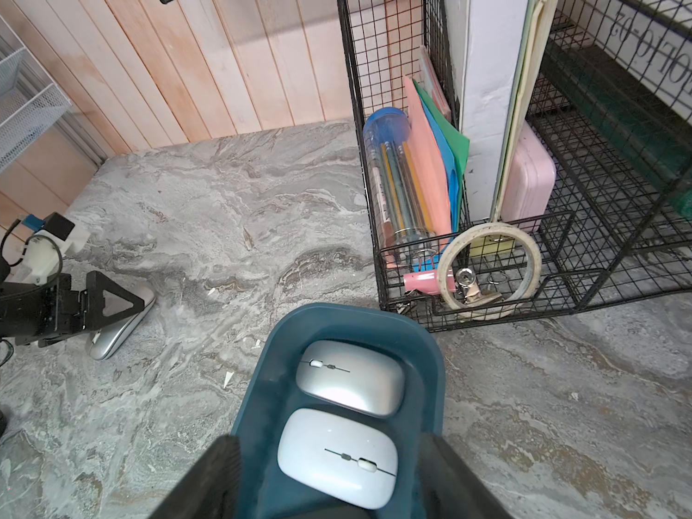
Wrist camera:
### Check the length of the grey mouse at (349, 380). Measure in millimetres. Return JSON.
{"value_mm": 109}

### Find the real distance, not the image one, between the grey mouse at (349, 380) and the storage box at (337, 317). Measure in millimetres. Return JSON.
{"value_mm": 58}

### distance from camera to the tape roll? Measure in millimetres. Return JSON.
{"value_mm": 347}

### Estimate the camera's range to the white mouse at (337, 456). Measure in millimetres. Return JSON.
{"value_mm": 268}

